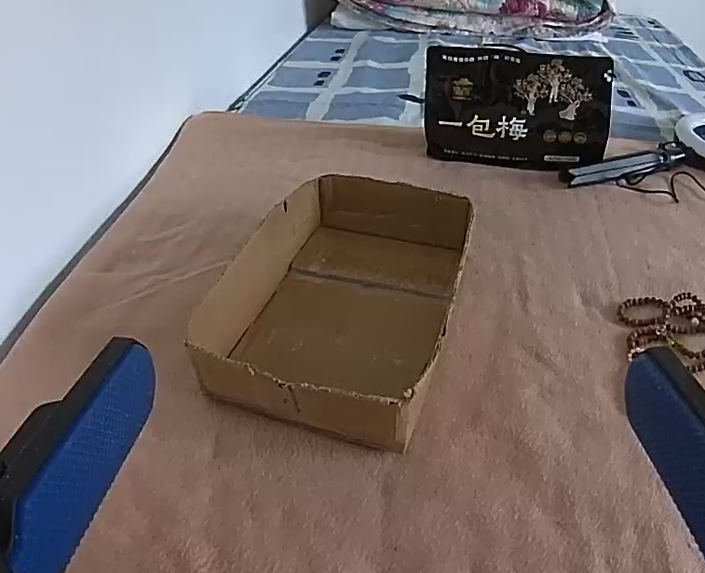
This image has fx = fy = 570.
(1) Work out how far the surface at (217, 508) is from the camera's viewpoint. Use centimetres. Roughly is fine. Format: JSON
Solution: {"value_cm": 36}
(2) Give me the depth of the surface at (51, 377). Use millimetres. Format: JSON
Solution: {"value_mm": 440}
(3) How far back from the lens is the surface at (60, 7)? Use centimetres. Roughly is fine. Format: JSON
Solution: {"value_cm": 47}
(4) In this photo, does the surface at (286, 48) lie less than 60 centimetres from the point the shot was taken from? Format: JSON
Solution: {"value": false}
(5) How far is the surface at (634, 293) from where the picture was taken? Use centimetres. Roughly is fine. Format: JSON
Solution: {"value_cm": 51}
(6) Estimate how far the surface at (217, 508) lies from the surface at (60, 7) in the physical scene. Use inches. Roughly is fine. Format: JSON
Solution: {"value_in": 19}
